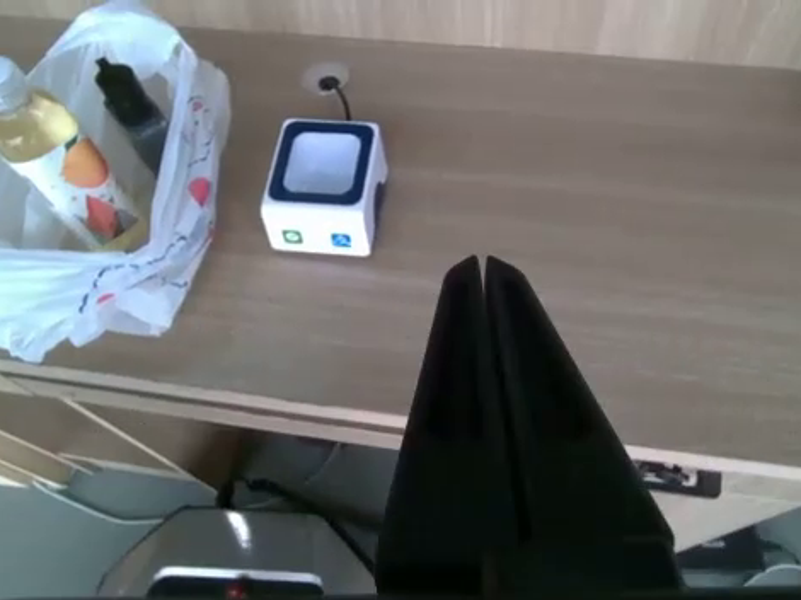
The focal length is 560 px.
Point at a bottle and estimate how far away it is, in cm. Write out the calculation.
Pixel: (29, 126)
Edges: (28, 177), (79, 130)
Span in the image = √((79 - 28)² + (177 - 130)²) = 69 px
Physical span ≈ 5.5 cm
Distance = focal length × physical span / span in the image = 560 × 5.5 / 69 = 44.6 cm
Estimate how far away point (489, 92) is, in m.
0.620
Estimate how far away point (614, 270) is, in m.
0.495
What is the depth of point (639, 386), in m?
0.440
